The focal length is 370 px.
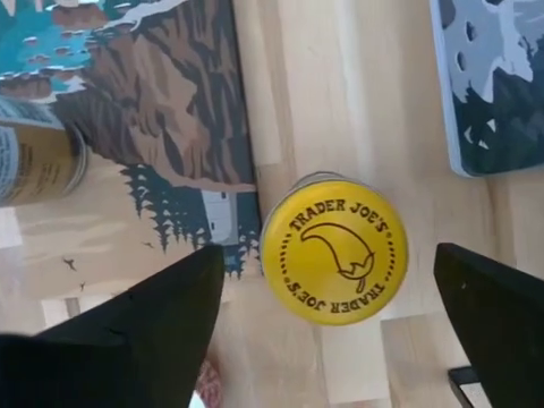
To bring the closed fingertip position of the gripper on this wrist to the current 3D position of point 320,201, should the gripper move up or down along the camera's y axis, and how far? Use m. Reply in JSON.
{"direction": "up", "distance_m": 0.019}

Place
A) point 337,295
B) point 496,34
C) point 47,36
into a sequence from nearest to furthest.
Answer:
point 337,295
point 496,34
point 47,36

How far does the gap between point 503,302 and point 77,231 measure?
0.239 metres

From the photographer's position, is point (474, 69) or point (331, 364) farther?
point (331, 364)

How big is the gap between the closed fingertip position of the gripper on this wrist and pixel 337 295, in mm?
19

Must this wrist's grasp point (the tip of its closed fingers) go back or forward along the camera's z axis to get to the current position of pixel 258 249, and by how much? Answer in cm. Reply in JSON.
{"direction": "forward", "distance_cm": 12.6}

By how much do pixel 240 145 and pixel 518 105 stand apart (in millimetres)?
161

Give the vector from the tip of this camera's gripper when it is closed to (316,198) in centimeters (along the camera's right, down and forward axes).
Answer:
(-0.3, -2.0, 1.3)

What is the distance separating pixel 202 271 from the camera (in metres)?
0.088

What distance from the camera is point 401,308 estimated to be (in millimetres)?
231

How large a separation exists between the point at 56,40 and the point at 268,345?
0.749 feet

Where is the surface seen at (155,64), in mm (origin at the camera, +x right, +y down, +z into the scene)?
(-69, -83, 225)

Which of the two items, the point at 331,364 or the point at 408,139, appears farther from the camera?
the point at 331,364

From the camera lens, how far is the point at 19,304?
26.1 cm

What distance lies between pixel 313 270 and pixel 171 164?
0.459 feet

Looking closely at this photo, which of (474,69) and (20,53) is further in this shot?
(20,53)

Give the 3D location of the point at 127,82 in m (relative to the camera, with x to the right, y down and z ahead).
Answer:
(-0.086, -0.073, 0.228)

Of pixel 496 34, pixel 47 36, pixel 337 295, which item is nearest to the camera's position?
pixel 337 295

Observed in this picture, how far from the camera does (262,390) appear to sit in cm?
24.8

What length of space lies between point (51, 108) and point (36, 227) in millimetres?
75

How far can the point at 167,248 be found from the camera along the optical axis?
23.8 cm

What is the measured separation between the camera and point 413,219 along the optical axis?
0.224 metres

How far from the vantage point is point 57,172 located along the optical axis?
0.691 ft

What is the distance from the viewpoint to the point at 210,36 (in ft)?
0.724

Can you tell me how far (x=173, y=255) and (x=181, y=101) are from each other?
0.311 ft

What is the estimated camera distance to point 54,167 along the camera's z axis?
207 millimetres

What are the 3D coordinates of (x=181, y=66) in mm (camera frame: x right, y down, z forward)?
(-53, -82, 224)
